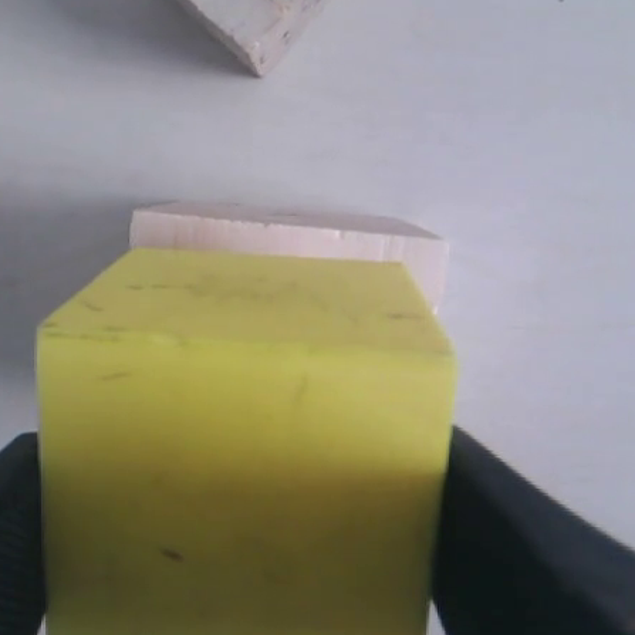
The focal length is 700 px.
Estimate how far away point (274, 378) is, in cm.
8.9
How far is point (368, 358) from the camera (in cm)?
8.8
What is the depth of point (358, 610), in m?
0.07
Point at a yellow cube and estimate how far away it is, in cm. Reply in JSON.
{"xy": [247, 406], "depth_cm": 9.0}
